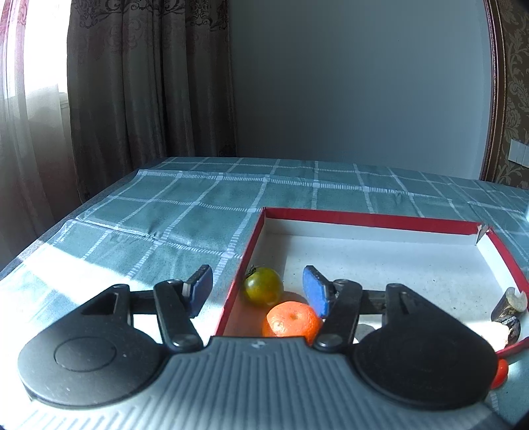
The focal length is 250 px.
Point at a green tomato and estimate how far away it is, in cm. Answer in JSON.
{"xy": [264, 289], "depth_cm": 18.8}
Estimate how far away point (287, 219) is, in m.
0.286
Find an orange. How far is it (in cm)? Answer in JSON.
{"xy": [291, 322], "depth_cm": 15.0}
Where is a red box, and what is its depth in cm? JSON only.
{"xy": [370, 219], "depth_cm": 27.1}
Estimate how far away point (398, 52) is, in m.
0.740
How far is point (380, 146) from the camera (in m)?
0.965
